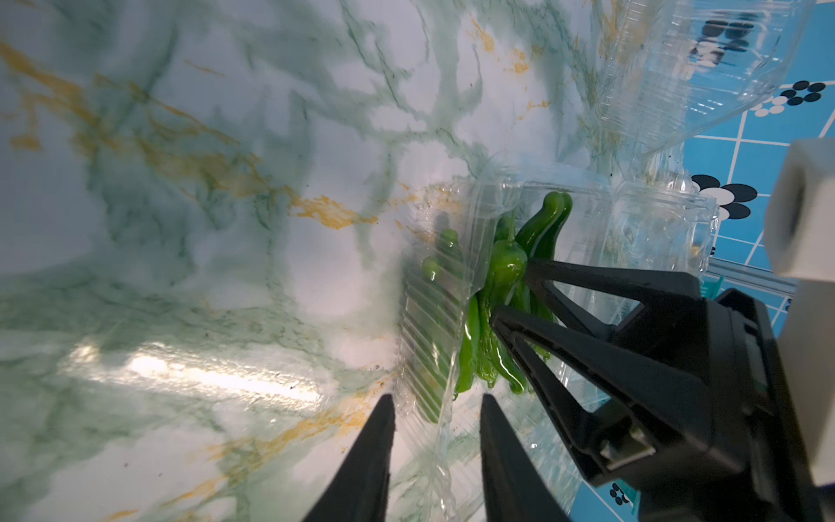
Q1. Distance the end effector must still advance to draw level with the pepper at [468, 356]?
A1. 6.3 cm ahead.

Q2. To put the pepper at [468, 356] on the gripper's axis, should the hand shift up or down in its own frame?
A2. Shift down.

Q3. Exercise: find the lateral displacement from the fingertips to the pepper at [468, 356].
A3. That's 2.2 cm to the right.

